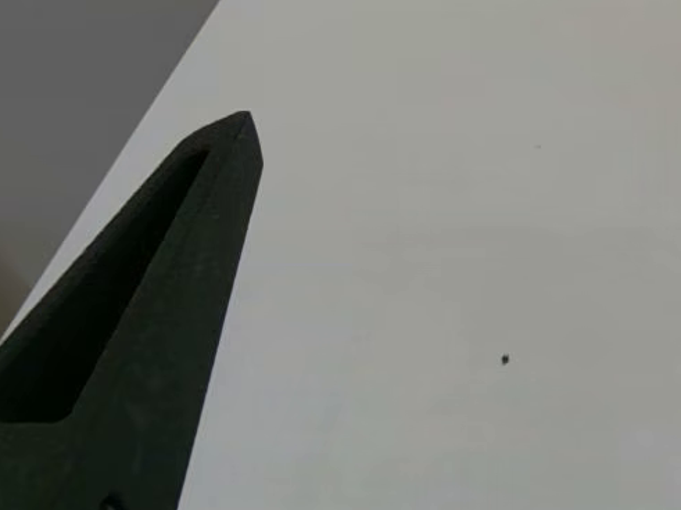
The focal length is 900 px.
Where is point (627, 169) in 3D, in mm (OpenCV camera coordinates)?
(143, -42, 432)

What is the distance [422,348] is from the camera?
1.233ft

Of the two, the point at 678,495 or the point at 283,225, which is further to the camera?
the point at 283,225

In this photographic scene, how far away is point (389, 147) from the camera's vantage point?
1.558ft

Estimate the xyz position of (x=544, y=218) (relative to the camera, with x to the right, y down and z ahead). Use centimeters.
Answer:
(9.6, -1.7, 41.7)

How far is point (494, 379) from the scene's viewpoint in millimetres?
358

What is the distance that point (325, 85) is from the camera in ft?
1.722

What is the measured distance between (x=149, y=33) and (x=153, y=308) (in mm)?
755

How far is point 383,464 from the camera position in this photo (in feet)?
1.117

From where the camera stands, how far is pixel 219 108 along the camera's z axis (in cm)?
52.3

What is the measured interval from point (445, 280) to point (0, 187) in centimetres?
68.1

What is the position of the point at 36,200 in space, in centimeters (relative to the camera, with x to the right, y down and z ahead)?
(-29.3, -5.8, 97.2)

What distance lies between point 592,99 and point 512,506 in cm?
25.0

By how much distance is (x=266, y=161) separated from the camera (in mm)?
483

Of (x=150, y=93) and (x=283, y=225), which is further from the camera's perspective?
(x=150, y=93)

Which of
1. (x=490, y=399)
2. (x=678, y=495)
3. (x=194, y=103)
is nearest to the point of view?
(x=678, y=495)

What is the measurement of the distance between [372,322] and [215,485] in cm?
8.9

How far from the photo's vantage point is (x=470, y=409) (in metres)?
0.350

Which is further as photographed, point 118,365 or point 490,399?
point 490,399

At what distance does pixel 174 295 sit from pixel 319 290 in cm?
31.5

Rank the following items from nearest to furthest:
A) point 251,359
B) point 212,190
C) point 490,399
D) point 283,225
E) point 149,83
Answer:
point 212,190, point 490,399, point 251,359, point 283,225, point 149,83

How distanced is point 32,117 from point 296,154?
1.601 feet

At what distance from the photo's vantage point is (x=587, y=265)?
0.392 m
